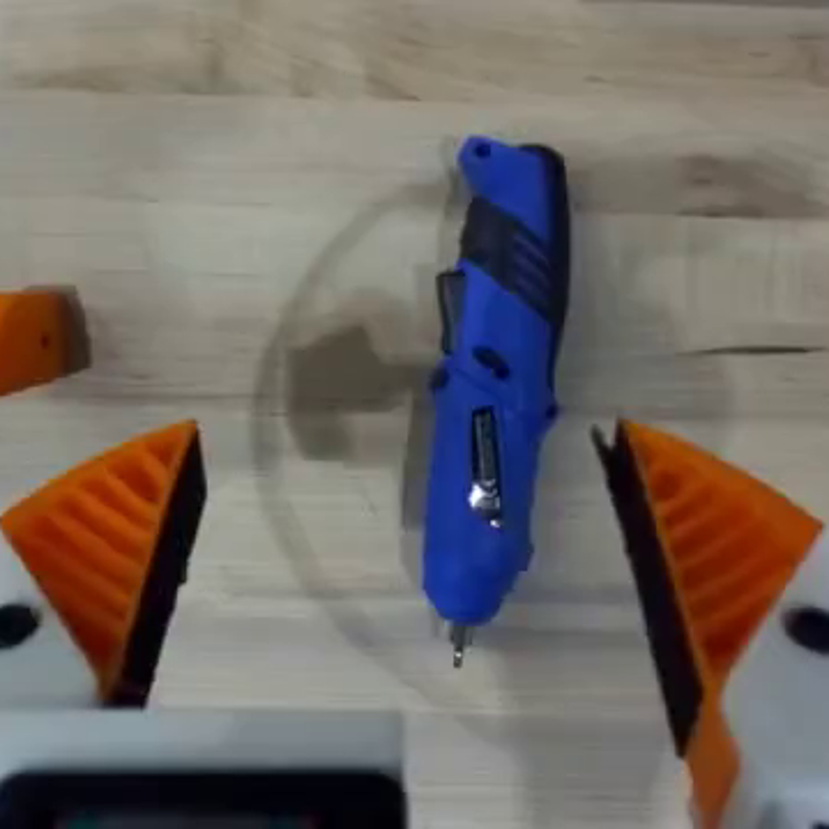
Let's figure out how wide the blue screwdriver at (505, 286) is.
5.1 centimeters
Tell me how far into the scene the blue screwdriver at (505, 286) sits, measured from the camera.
34.0 centimeters
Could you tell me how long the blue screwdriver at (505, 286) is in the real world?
19.8 centimeters
